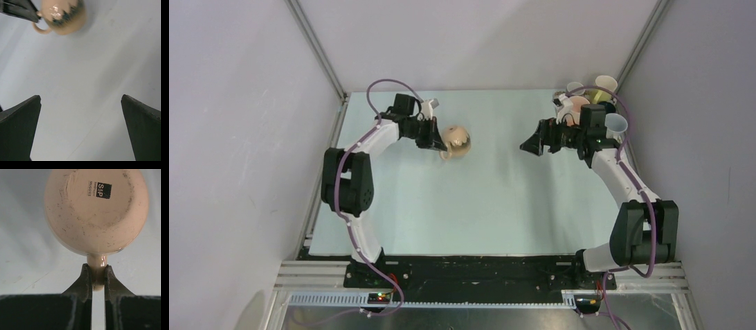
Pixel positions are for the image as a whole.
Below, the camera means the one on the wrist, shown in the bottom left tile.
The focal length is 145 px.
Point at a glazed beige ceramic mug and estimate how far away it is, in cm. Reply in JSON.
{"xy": [95, 206], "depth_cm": 10.1}
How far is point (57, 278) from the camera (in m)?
0.229
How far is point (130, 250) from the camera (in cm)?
31.4
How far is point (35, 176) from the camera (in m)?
0.180
